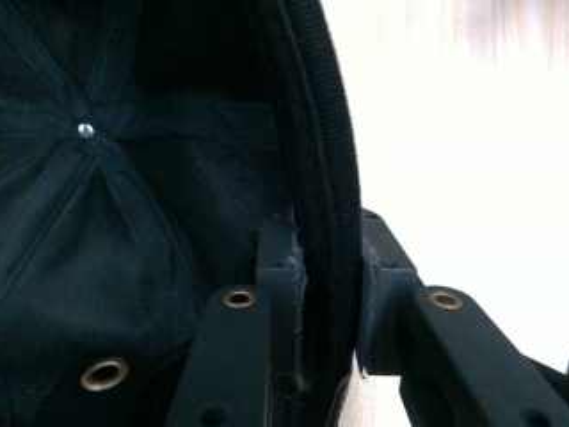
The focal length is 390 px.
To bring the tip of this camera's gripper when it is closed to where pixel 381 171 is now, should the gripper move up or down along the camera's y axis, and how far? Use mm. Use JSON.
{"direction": "up", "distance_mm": 25}

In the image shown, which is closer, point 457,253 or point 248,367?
point 248,367

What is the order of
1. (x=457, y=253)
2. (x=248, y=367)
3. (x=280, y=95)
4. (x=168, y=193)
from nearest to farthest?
(x=248, y=367) → (x=280, y=95) → (x=457, y=253) → (x=168, y=193)

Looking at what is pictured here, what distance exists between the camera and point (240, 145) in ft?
0.496

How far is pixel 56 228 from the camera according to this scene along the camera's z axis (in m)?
0.165

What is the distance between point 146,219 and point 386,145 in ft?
0.349

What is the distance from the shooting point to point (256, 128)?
0.480ft

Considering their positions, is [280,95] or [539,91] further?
[539,91]

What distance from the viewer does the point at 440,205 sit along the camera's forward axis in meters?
0.150

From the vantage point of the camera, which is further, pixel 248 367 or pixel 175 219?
pixel 175 219

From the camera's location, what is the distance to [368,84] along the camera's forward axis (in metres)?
0.169

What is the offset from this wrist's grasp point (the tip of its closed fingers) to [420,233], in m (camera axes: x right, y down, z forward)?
(0.043, 0.000, 0.034)

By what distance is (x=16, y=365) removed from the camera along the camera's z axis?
5.93 inches

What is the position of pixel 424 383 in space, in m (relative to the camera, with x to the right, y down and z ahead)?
(0.025, 0.031, 0.069)

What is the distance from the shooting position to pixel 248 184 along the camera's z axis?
0.493ft

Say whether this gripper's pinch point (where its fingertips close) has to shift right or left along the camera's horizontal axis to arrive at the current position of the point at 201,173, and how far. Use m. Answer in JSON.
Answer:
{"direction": "left", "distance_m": 0.043}

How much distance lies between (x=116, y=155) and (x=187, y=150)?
3.6cm

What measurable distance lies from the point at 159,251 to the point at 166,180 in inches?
1.20

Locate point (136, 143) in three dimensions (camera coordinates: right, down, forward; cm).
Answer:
(-6.5, -3.1, 16.9)

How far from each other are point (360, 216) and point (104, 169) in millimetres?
131

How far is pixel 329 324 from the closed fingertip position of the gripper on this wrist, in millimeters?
33

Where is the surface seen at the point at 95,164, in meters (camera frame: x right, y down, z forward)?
(-0.084, -0.022, 0.170)

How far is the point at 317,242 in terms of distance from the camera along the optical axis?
0.275 ft

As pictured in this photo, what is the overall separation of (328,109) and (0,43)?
0.540 feet

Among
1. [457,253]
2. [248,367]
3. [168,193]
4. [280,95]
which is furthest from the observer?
[168,193]

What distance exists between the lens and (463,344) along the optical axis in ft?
0.195

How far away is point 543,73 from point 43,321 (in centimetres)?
23.0
